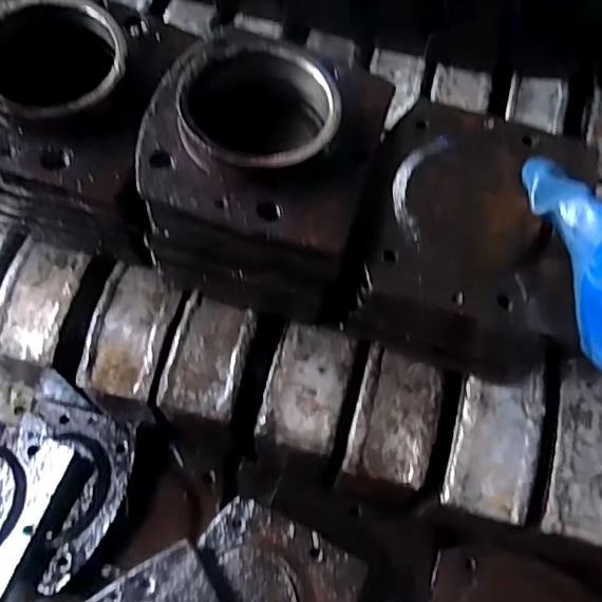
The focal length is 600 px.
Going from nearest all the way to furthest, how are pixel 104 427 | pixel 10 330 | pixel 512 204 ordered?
pixel 512 204
pixel 10 330
pixel 104 427

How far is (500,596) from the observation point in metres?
0.512

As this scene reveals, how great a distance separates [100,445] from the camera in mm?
578

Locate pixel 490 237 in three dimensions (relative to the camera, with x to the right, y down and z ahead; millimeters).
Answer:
(122, -41, 384)

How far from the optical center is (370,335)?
46.3 centimetres

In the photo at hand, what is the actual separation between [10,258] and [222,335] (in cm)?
19.5

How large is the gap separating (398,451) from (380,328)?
92 millimetres

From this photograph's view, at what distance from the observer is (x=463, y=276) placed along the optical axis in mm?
373

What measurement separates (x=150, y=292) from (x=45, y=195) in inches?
4.24

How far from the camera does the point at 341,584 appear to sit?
489mm

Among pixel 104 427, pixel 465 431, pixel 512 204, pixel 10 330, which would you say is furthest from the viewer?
pixel 104 427

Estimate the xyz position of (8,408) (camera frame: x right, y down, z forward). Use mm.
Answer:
(-307, 113, 627)

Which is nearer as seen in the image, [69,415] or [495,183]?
[495,183]

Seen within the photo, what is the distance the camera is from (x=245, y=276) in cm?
42.6

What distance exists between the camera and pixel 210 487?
574mm

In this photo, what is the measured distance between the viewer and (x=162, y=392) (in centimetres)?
46.5

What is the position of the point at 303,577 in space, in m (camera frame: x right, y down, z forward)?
(0.002, 0.229, 0.494)

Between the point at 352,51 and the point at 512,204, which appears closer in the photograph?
the point at 512,204

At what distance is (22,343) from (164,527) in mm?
213

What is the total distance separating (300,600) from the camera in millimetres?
487

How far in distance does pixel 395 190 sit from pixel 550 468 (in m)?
0.230

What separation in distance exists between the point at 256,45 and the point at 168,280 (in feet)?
0.643
